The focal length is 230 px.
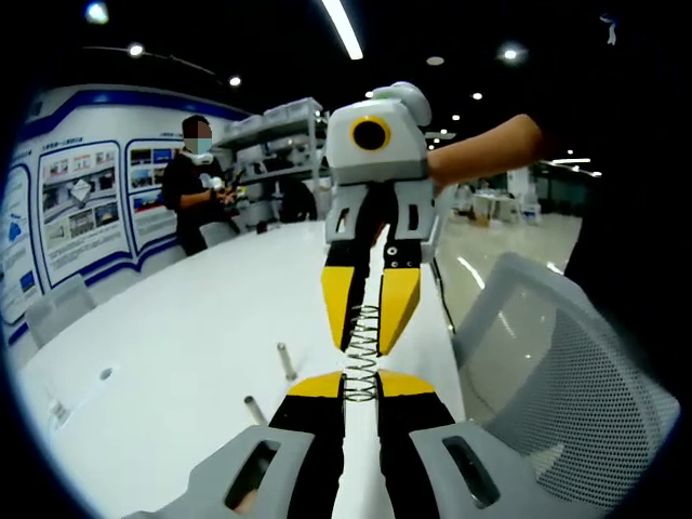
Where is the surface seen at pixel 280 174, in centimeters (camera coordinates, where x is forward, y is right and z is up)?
(217.0, -75.1, 93.6)

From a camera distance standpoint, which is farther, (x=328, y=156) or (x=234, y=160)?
(x=234, y=160)

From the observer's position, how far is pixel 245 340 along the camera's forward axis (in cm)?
36.4

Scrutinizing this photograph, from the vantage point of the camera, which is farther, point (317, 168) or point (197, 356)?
point (317, 168)

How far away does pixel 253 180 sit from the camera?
2272 millimetres

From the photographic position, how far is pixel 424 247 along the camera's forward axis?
0.135 m

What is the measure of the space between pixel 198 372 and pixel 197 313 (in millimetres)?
229

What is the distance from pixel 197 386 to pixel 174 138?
8.790 ft

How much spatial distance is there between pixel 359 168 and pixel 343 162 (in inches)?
0.51

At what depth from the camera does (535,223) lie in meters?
4.212

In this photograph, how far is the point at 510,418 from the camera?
162 millimetres

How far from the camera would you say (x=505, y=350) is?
8.89 inches

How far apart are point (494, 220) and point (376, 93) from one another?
16.673 ft

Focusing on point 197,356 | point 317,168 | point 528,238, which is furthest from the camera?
point 528,238

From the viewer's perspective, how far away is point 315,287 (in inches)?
22.42

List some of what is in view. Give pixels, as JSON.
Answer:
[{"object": "mesh chair", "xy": [563, 378]}, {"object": "spring", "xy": [363, 344]}]

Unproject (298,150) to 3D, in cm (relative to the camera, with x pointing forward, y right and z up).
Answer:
(210.1, -55.3, 116.7)

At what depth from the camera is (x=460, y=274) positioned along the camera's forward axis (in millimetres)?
2507
